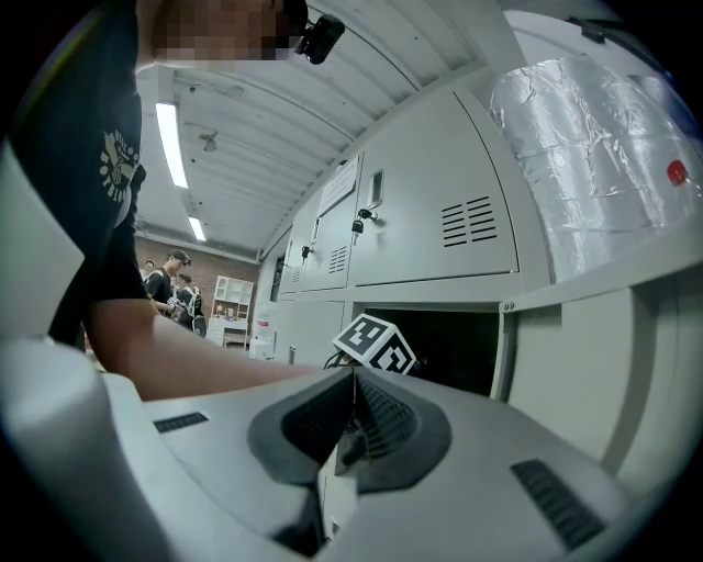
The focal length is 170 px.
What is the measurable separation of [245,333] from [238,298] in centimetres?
96.3

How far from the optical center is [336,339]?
0.218 m

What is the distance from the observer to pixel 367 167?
0.389 metres

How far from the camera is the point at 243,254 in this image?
12.772 feet

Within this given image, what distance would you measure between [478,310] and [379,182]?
0.316 m

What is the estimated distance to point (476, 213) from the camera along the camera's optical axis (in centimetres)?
16.9

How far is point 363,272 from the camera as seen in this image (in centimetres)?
31.8

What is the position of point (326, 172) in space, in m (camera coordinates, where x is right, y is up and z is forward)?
(-0.300, 1.254, 1.665)

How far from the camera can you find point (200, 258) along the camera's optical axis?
3412 mm

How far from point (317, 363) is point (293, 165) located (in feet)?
6.827

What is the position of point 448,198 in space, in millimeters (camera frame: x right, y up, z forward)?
(136, 122, 202)

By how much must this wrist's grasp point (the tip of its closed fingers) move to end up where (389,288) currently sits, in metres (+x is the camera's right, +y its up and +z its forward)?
(0.064, 0.045, 0.153)

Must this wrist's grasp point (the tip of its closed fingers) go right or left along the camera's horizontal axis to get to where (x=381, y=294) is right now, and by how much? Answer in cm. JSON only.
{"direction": "right", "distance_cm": 5.4}

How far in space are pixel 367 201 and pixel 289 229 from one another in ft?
9.197

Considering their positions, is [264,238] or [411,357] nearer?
[411,357]

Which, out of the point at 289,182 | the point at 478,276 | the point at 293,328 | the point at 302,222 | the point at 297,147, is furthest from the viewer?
the point at 289,182

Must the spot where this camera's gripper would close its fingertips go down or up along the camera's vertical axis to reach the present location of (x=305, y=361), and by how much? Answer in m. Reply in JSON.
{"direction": "down", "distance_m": 0.161}

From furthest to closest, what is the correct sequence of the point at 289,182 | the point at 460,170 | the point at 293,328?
the point at 289,182, the point at 293,328, the point at 460,170

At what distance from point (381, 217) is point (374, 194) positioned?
0.254ft

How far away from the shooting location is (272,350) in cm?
70.3

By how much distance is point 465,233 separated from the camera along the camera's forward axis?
0.587 feet

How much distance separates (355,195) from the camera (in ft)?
1.318

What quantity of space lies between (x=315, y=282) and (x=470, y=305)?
390 mm

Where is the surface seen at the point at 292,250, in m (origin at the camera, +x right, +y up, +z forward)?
(-0.284, 0.153, 0.743)

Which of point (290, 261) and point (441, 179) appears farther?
point (290, 261)

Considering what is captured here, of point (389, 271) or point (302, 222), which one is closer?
point (389, 271)

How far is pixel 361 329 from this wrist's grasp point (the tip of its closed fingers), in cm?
11.1
